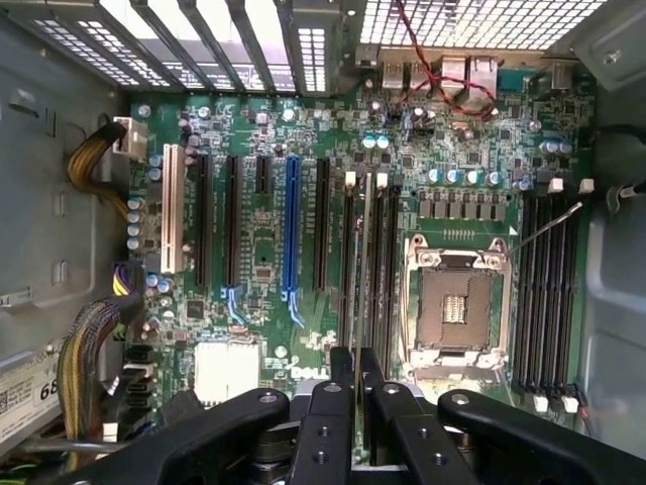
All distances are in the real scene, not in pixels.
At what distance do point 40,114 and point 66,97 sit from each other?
0.025 metres

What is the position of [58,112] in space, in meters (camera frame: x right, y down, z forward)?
(-0.144, -0.073, 0.215)

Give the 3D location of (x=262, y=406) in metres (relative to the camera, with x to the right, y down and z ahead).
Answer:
(-0.015, 0.040, 0.100)

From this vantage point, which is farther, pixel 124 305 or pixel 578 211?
pixel 578 211

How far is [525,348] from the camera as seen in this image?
28.0 cm

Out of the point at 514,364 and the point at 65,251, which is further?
the point at 514,364

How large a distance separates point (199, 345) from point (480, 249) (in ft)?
0.682

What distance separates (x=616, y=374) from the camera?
9.74 inches

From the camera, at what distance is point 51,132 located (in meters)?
0.210

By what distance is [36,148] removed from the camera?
20.0cm

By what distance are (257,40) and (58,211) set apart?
14.3cm

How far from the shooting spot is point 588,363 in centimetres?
27.3

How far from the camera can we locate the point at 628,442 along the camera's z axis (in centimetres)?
23.5

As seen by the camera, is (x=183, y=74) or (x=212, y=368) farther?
(x=212, y=368)

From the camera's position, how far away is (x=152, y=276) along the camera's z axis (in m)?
0.274

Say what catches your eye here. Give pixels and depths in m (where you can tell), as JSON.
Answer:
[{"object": "CPU socket", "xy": [454, 304], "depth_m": 0.279}, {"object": "ram", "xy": [357, 273]}]

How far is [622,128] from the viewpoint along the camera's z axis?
244 millimetres

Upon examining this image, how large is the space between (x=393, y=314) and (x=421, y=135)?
0.409 feet
